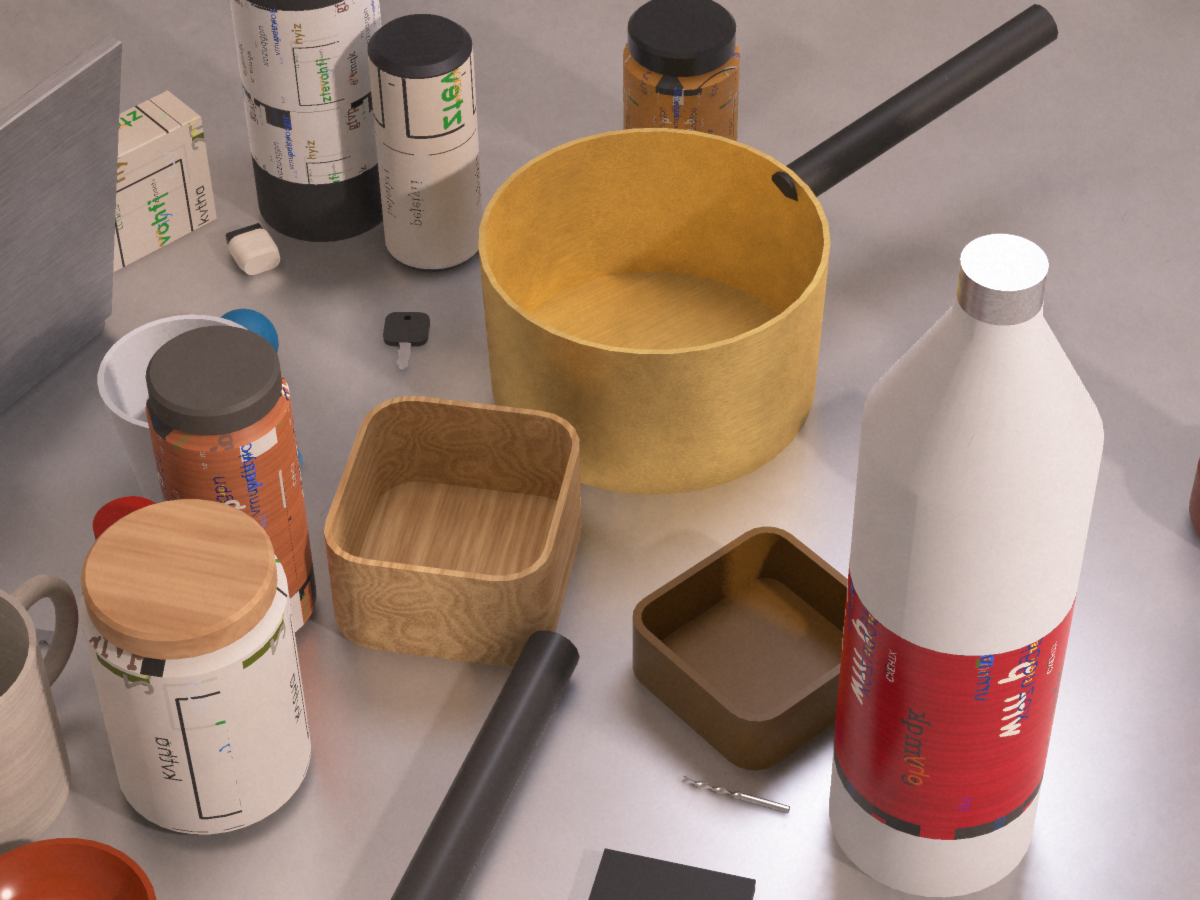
Seen from the camera, the bottle at column 962, row 584 lies at a depth of 0.91 meters.
The distance from the camera to the key at column 406, row 333 comes out to 1.30 meters.
The pot at column 686, row 279 and the key at column 406, row 333 are 0.15 meters apart.
In camera coordinates, point column 27, row 432 has a depth of 1.25 meters.
The distance from the camera to the pot at column 686, row 279 is 1.32 meters.
